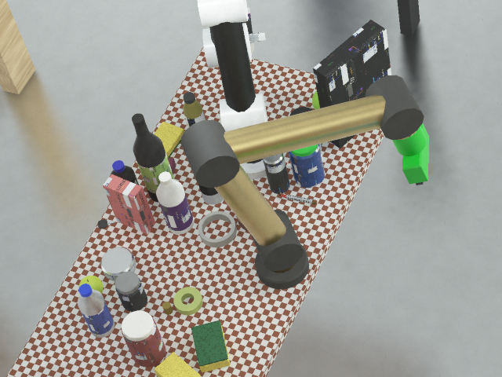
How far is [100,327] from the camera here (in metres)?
3.359

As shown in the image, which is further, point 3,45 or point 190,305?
point 3,45

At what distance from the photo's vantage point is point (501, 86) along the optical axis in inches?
180.92

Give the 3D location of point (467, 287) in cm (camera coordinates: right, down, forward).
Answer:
(64.7, 29.6, 416.3)

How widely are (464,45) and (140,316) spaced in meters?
1.935

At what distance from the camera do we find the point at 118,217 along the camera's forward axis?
11.700 ft

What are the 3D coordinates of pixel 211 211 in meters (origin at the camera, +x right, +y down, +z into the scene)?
(-0.101, 0.059, 3.566)

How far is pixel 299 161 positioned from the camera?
347.0cm

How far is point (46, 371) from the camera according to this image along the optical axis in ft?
11.031

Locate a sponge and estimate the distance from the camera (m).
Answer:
[210, 346], 3.288 m

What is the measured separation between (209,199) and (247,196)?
457 mm

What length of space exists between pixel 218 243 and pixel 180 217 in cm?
11.7

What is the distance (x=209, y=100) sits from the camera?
3787mm

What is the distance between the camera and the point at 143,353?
10.719 ft

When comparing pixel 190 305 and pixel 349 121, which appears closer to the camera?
pixel 349 121

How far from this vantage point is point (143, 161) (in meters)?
3.470

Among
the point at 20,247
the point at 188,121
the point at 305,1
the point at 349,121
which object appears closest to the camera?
the point at 349,121

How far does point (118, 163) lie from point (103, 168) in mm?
1148
